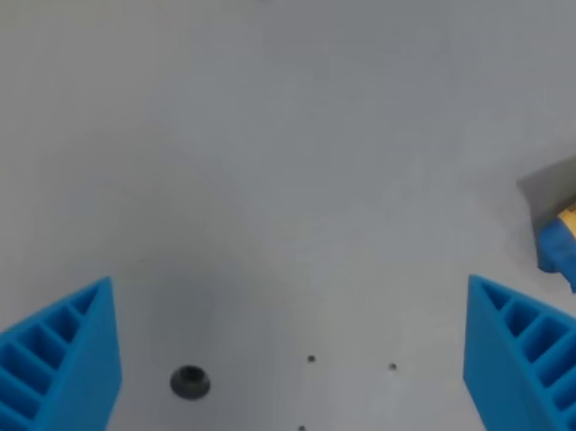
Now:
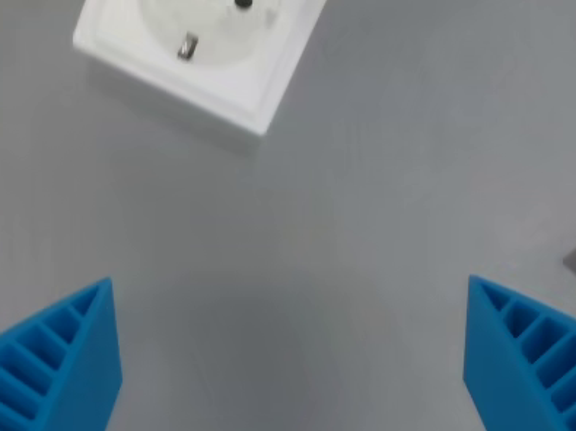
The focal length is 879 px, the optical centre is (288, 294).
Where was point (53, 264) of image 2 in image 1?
[46, 50]
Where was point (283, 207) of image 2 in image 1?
[283, 56]
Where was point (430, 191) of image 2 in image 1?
[421, 80]
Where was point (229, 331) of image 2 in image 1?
[197, 167]
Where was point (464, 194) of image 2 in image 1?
[450, 91]
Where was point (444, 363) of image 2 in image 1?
[386, 252]
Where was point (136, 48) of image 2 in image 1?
out of view
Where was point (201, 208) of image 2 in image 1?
[205, 35]
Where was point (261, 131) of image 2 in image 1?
out of view
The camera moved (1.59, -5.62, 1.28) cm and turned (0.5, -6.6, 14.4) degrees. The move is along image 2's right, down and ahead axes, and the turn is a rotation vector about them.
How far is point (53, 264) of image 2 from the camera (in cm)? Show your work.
Match in image 1: (46, 50)
Lens distortion: small
With the camera's turn undone = (46, 50) rotated by (-0.5, 6.6, -14.4) degrees = (101, 118)
Parallax in y = 118 - 264 = -146 px
Pixels from centre = 118 - 294 = -176 px
Depth = (focal length · move down - pixels from centre · move ahead) / parallax = (879 · (-5.62) - (-176) · 1.28) / (-146) = (-4939.98 - (-225.28)) / (-146) = -4714.7 / (-146) = 32.3 cm
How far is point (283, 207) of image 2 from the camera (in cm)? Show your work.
Match in image 1: (283, 56)
Lens distortion: small
With the camera's turn undone = (283, 56) rotated by (-0.5, 6.6, -14.4) degrees = (325, 60)
Parallax in y = 60 - 207 = -147 px
Pixels from centre = 60 - 294 = -234 px
Depth = (focal length · move down - pixels from centre · move ahead) / parallax = (879 · (-5.62) - (-234) · 1.28) / (-147) = (-4939.98 - (-299.52)) / (-147) = -4640.46 / (-147) = 31.6 cm
